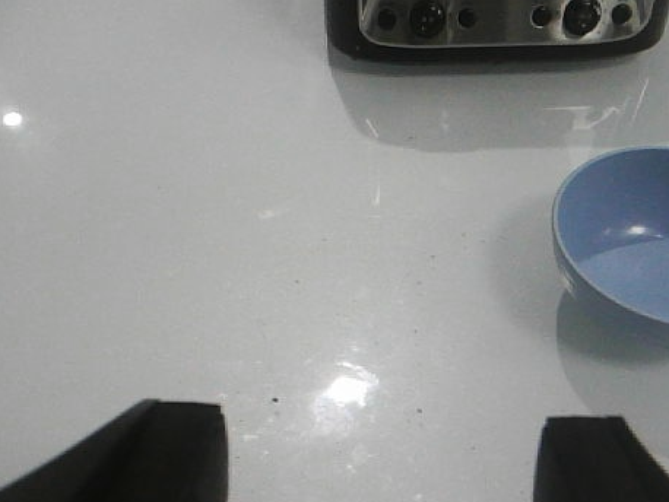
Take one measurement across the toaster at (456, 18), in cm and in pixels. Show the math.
Actual size ≈ 25.9 cm
Edge pixels: (326, 18), (666, 18)
Apparent size = 666 − 326 = 340 px
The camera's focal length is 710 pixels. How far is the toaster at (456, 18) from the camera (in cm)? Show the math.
Depth = focal length × actual size ÷ apparent size = 710 × 25.9 ÷ 340 = 54.1 cm
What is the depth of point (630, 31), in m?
0.549
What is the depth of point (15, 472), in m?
0.361
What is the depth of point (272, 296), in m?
0.431
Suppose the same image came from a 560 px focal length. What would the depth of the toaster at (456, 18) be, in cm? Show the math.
Depth = focal length × actual size ÷ apparent size = 560 × 25.9 ÷ 340 = 42.7 cm
